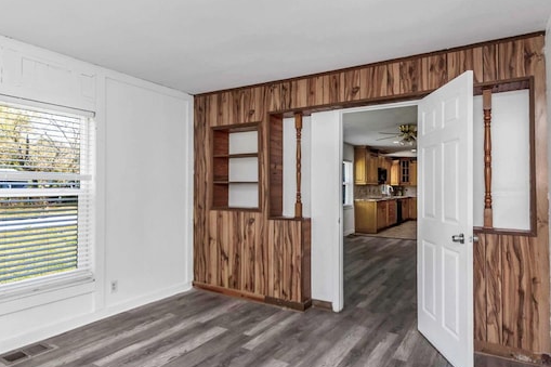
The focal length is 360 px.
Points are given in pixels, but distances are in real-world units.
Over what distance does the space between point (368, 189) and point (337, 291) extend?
7.09 metres

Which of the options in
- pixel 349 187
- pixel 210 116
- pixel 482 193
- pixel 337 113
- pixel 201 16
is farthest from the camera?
pixel 349 187

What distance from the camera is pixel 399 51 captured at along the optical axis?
3105 millimetres

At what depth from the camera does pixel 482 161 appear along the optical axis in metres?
3.03

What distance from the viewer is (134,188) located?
3952 millimetres

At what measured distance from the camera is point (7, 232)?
2919 mm

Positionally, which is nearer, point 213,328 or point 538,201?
point 538,201

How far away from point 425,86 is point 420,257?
5.02 feet

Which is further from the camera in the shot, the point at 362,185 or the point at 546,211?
the point at 362,185

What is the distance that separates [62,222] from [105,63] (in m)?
1.57

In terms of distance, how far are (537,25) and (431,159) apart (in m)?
1.20

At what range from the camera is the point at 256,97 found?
419 cm

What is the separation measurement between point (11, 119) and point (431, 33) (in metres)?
3.46

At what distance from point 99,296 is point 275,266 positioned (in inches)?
71.7

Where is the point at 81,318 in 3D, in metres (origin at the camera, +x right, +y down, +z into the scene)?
(-1.83, 1.28, 3.41)

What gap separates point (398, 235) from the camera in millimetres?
9077

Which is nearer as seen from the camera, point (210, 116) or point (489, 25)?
point (489, 25)

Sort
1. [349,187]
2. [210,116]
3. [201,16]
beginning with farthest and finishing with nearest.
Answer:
1. [349,187]
2. [210,116]
3. [201,16]

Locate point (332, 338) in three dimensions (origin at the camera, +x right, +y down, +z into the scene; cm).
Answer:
(50, 136, 317)

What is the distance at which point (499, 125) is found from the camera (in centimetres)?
297

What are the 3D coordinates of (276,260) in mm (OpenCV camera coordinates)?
(10, 860, 4037)

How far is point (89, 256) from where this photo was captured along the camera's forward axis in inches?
139

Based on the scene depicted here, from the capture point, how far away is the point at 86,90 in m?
3.46
